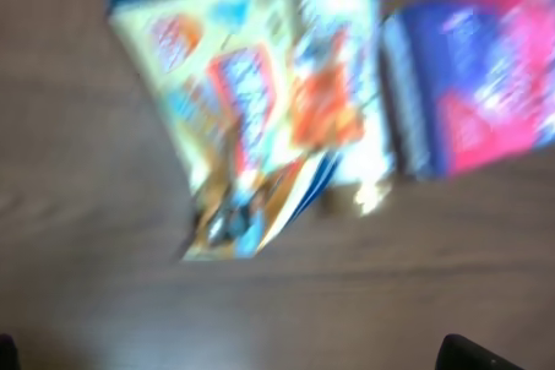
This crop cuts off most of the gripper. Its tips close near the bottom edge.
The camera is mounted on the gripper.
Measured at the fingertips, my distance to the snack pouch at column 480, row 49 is 12 in.
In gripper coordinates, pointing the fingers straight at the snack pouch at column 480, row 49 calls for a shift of 7 in to the right and 2 in up.
